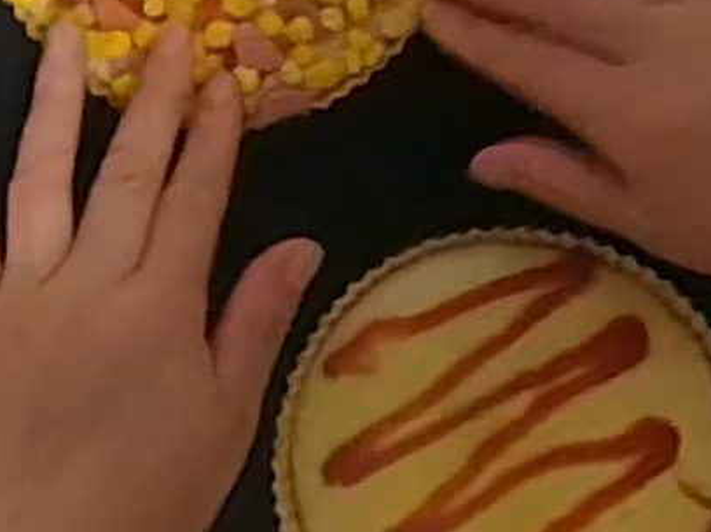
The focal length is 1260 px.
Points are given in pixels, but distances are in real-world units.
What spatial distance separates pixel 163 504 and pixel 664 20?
194 millimetres

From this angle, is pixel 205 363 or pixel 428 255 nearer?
pixel 205 363

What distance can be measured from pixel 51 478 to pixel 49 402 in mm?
21

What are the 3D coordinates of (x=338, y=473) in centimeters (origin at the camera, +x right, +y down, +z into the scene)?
(-0.6, 6.8, 42.0)

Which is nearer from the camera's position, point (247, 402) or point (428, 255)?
point (247, 402)

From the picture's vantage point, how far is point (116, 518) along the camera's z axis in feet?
1.15

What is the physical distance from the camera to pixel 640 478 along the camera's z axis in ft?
1.36

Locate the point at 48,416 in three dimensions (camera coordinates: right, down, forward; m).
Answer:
(-0.086, 0.042, 0.352)

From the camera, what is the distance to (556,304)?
414 mm

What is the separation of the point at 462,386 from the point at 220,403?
9.1 cm

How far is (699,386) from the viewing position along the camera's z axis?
0.41m

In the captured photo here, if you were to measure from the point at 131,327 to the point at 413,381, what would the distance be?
10.6 centimetres

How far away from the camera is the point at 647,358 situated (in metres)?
0.41

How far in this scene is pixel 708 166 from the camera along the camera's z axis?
13.92 inches

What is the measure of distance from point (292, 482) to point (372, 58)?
5.57 inches

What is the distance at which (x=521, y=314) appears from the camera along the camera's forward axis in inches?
16.31

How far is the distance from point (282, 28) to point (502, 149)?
0.269 ft

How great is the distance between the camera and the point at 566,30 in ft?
1.17

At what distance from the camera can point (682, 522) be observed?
41.5 centimetres

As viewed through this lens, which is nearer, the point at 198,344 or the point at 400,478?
the point at 198,344

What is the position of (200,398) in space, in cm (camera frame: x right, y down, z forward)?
(-4.5, 3.8, 36.2)
